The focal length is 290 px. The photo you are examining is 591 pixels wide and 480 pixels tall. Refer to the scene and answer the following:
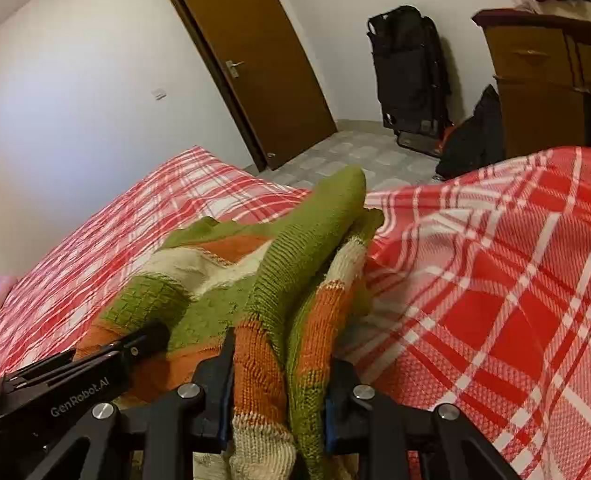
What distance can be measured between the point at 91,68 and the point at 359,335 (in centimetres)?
253.5

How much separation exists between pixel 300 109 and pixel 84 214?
2.05 meters

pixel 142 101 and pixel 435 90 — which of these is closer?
pixel 435 90

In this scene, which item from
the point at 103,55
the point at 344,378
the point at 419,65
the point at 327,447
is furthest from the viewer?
the point at 103,55

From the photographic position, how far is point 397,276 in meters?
0.20

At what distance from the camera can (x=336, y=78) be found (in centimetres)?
226.1

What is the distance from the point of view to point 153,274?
0.616 ft

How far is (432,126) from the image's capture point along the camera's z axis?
1430mm

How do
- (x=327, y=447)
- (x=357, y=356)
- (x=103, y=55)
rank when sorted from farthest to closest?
(x=103, y=55), (x=357, y=356), (x=327, y=447)

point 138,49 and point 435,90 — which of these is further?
point 138,49

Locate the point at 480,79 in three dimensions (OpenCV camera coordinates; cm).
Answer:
(100.7, -88.2, 113.1)

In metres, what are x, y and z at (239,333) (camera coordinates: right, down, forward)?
(-0.020, 0.034, 0.100)

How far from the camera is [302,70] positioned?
2.27 meters

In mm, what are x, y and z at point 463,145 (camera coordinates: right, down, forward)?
(798, -457, 1139)

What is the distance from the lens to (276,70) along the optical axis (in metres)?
2.15

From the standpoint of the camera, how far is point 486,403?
92 millimetres

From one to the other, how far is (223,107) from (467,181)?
7.589 ft

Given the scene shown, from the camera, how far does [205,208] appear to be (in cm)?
47.0

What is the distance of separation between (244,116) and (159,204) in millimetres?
1808

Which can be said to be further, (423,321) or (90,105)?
(90,105)

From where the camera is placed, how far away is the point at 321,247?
12.5 cm

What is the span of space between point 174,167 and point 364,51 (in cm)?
171.4

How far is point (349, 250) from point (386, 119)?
1.97 meters
